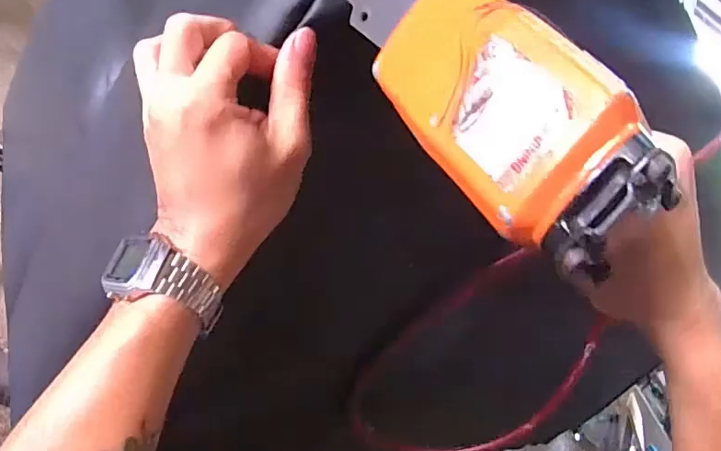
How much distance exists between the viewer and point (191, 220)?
0.248 m

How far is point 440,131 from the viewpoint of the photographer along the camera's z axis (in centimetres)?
17.9

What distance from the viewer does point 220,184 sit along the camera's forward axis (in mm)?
242

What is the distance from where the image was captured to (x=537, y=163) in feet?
0.513

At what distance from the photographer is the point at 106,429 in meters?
0.215

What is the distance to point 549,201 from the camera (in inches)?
6.09
